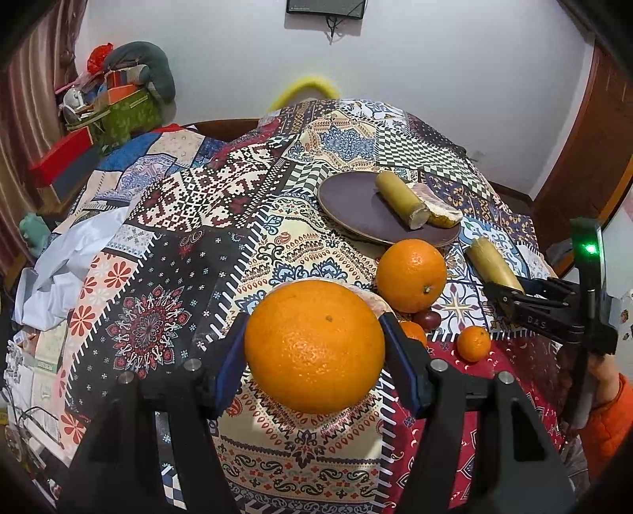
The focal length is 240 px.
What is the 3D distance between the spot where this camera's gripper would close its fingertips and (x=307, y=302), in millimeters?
40

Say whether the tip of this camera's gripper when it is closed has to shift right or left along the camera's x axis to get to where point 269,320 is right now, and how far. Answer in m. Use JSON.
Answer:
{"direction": "left", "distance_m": 0.019}

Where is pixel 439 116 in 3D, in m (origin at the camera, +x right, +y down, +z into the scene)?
(0.797, -0.910, 1.260)

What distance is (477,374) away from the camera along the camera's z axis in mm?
165

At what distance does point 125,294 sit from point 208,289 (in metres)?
0.12

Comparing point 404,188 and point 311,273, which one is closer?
point 311,273

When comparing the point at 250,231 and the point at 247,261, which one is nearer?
the point at 247,261

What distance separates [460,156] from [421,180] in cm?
29.6

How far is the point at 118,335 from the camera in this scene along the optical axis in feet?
0.55

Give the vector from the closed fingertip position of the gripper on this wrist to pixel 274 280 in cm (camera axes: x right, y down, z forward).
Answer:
(-3.8, -1.2, 8.6)

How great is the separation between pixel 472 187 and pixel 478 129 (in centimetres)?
141.0

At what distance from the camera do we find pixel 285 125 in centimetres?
54.7

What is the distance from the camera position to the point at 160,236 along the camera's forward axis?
0.26m

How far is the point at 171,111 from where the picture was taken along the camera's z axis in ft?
3.90

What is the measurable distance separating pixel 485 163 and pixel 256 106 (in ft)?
5.67

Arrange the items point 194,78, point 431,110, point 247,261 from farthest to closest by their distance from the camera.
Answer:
point 431,110 → point 194,78 → point 247,261

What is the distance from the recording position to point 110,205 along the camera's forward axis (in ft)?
1.49

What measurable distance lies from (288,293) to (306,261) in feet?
0.44

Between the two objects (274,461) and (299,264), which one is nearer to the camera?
(274,461)

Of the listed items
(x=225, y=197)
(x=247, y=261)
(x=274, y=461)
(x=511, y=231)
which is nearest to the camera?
(x=274, y=461)

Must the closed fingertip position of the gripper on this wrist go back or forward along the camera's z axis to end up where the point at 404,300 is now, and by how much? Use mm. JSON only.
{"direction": "forward", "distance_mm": 63}

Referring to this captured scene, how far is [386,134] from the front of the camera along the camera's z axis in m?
0.51

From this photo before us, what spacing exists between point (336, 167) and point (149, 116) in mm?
1437

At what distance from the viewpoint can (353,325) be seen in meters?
0.09

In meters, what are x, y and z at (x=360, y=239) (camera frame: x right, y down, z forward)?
(0.048, -0.017, 0.270)

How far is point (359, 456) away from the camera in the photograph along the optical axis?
121 millimetres

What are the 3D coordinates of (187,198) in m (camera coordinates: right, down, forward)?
(-0.174, -0.076, 0.287)
